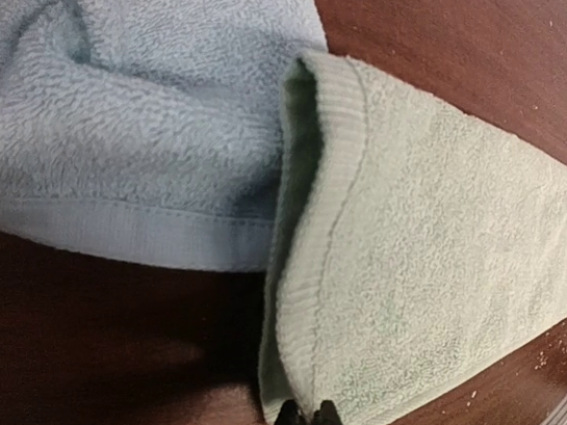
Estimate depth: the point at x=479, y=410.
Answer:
approx. 18.6 cm
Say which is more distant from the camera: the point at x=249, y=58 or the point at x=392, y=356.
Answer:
the point at x=392, y=356
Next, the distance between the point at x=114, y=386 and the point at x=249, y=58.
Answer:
approx. 10.6 cm
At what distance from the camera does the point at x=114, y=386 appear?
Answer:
approx. 8.9 cm
